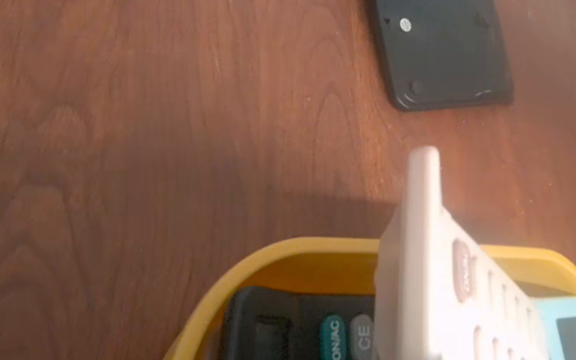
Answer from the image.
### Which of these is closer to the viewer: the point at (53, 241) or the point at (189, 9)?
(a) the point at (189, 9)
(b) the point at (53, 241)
(b)

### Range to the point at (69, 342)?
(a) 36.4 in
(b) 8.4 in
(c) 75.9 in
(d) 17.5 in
(b)

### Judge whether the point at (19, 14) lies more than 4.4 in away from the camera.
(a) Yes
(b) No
(a)

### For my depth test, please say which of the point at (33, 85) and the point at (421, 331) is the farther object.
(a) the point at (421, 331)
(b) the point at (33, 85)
(b)

